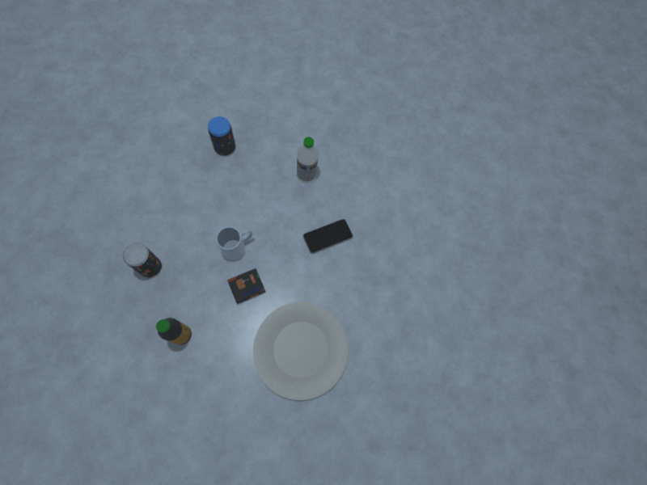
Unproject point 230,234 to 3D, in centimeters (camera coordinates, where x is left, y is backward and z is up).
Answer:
(27.3, -114.8, 2.5)

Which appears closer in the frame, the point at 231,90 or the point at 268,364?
the point at 268,364

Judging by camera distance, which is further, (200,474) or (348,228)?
(348,228)

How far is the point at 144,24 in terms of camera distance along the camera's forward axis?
4.812 ft

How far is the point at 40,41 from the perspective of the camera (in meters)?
1.402

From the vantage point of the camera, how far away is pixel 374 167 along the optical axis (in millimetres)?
1328

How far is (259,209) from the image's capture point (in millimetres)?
1240

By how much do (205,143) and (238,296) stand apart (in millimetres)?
546

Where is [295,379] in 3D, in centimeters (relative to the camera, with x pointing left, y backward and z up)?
(7.6, -106.7, -37.5)

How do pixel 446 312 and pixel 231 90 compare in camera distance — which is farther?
pixel 231 90

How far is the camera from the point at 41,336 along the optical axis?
1.060 m

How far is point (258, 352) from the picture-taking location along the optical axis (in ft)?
3.536

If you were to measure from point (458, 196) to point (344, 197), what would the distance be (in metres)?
0.389

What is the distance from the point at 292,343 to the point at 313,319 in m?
0.088

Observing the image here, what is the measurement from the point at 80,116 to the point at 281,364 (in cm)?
105.7

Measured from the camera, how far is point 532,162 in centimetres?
138.8

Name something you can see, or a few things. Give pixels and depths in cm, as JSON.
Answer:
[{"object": "can", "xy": [141, 260], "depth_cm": 103.0}, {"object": "box", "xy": [246, 285], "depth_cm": 112.4}, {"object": "phone", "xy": [327, 236], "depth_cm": 121.8}, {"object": "plate", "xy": [300, 351], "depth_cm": 109.6}]

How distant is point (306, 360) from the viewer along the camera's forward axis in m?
1.088
